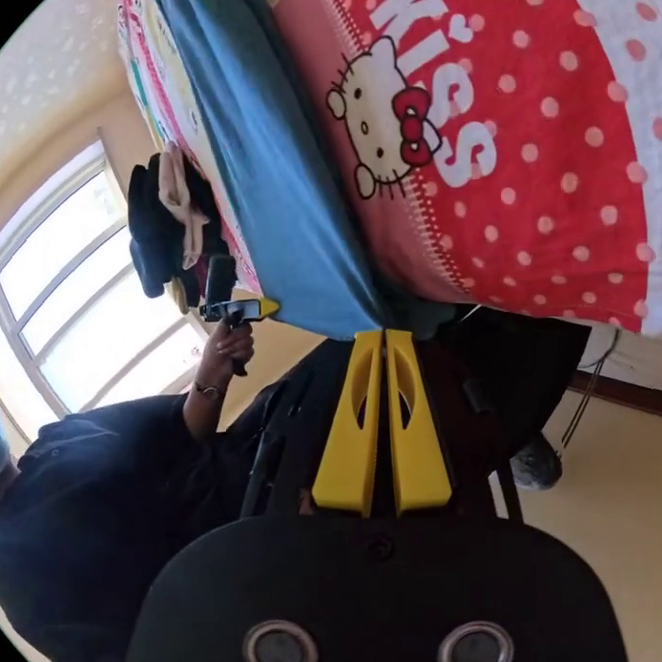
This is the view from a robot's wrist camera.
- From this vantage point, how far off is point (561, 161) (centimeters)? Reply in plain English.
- Point (561, 161) appears at a camera distance of 5.8 cm.
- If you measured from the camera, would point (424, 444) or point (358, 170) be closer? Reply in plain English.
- Comparing point (424, 444) and point (358, 170), the smaller distance from the camera belongs to point (424, 444).
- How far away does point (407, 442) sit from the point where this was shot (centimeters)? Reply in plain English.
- From the viewpoint of this photo, point (407, 442) is 6.8 cm away.
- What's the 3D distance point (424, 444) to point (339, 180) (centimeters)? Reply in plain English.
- The segment joining point (424, 444) and point (339, 180) has a length of 16.3 cm.
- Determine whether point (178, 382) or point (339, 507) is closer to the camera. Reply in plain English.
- Of the two, point (178, 382) and point (339, 507), the one nearest the camera is point (339, 507).
